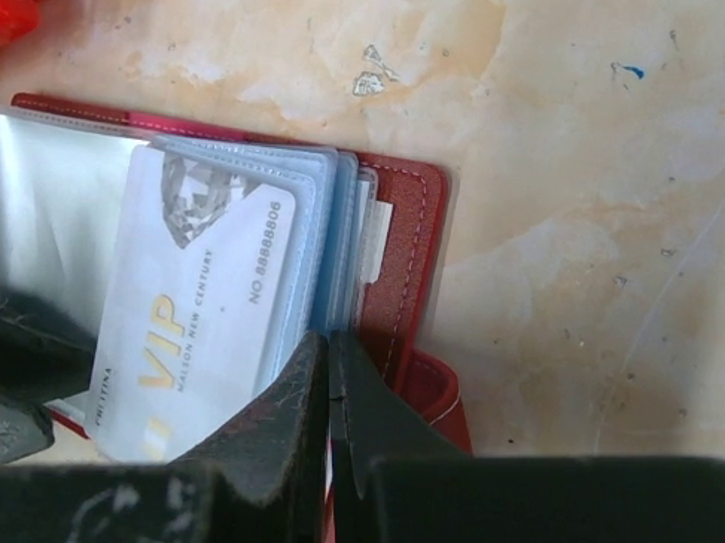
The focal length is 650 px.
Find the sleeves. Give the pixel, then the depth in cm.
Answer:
(343, 228), 14.7 cm

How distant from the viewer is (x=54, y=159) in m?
0.193

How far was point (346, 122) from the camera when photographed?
155mm

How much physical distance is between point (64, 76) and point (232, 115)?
0.249ft

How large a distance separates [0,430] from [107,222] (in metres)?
0.063

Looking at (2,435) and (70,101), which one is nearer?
(2,435)

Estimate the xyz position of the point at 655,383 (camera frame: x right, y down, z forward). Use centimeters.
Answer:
(5.6, 2.1, 12.4)

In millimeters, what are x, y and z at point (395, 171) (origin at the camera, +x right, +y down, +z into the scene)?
(7, -23, 147)

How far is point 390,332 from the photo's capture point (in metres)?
0.148

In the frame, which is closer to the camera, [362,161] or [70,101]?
[362,161]

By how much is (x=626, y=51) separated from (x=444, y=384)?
78mm

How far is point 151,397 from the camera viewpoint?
0.172m

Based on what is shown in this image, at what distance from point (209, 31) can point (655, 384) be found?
14.2 centimetres

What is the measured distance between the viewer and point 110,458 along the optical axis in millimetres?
189

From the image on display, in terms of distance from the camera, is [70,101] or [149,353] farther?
[70,101]

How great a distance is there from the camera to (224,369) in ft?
0.519

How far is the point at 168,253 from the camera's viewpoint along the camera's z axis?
165 mm

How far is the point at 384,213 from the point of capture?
0.485 ft
